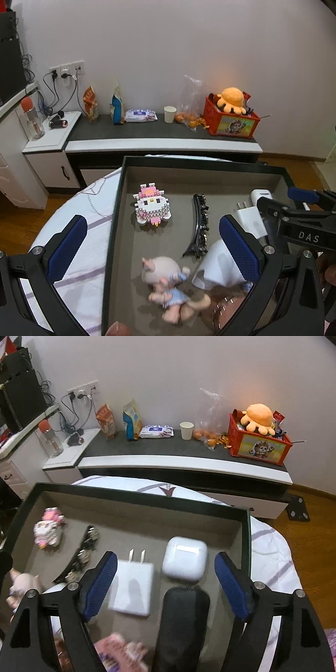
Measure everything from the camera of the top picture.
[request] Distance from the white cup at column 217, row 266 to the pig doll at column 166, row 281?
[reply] Estimated: 51 millimeters.
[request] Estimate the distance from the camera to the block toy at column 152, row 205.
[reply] That's 192 millimeters.
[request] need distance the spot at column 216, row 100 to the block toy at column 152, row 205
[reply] Best guess: 901 millimeters.
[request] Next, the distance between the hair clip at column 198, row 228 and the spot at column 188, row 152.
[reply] Roughly 656 millimeters.
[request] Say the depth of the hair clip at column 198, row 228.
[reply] Approximately 195 millimeters.
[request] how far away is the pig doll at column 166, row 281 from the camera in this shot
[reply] Somewhere near 120 millimeters.
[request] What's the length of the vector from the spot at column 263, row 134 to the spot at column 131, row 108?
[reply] Close to 1170 millimeters.
